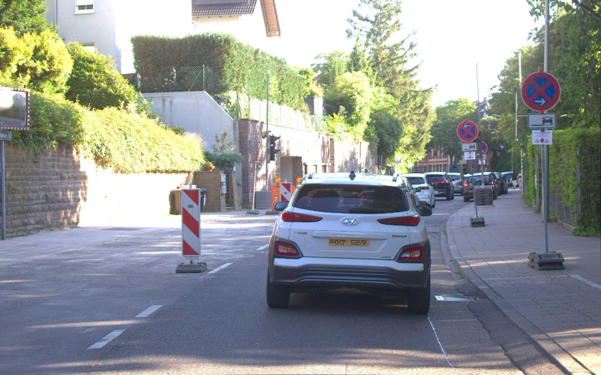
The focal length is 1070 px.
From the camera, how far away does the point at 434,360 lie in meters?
9.18

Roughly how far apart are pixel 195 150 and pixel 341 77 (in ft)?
123

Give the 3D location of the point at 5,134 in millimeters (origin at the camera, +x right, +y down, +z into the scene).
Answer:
(-6589, -1098, 24095)

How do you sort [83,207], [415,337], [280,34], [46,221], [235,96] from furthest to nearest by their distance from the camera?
[280,34]
[235,96]
[83,207]
[46,221]
[415,337]

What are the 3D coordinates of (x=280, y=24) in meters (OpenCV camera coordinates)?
(-1.27, -11.39, 77.14)

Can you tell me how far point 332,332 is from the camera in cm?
1055

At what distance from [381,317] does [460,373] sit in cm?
298

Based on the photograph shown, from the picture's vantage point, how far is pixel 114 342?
957cm

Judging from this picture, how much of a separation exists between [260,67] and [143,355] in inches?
1677

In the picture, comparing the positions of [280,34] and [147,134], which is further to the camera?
[280,34]

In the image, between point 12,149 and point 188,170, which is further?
point 188,170

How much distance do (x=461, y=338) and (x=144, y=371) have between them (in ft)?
11.6

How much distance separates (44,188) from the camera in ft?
87.0

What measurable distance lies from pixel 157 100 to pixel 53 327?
37260 millimetres

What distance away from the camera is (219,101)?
153ft

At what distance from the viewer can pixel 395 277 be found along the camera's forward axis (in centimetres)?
1100

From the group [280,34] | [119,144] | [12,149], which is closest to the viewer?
[12,149]

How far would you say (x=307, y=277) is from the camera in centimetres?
1115

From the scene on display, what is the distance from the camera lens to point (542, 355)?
30.0ft

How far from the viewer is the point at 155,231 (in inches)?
1092

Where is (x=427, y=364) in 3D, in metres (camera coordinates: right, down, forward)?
(1.08, 1.50, 8.97)

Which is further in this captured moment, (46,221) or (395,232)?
(46,221)

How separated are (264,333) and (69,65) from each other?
96.2ft
